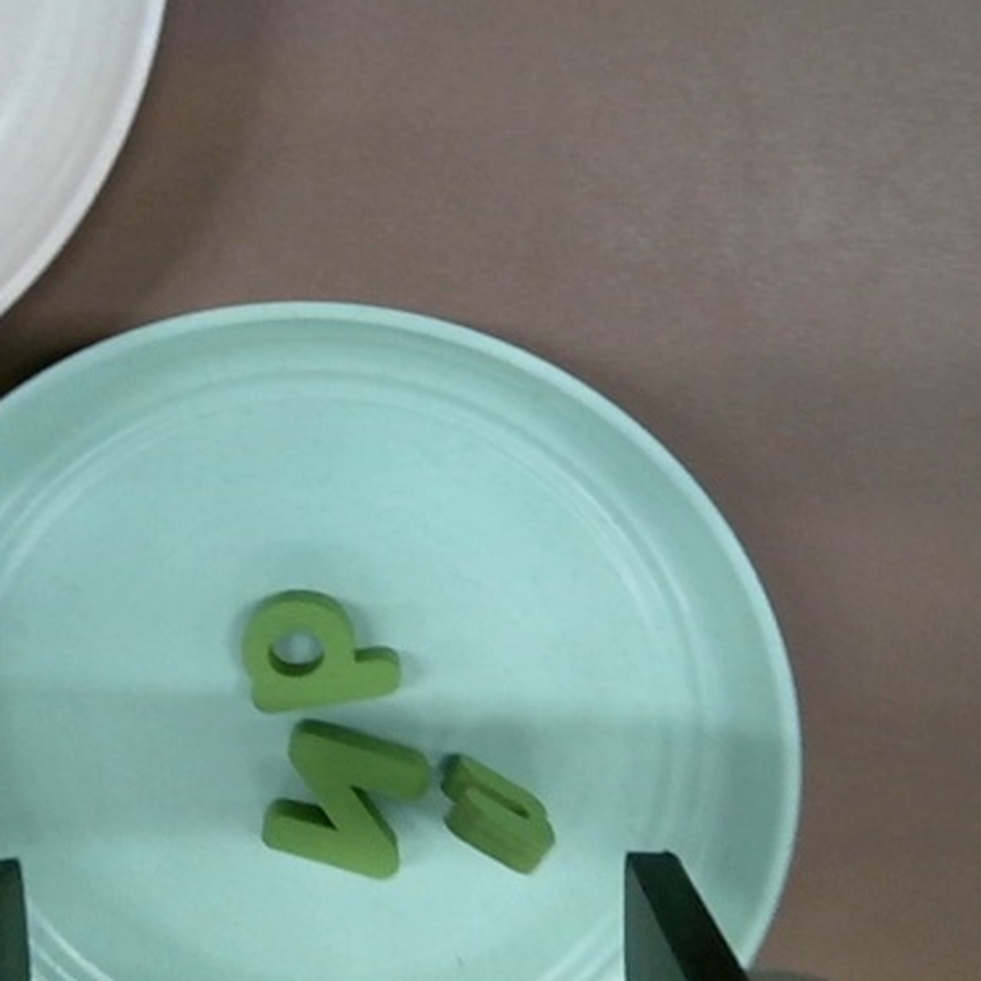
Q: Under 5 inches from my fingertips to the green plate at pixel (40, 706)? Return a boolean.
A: True
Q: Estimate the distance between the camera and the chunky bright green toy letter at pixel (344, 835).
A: 8.9 inches.
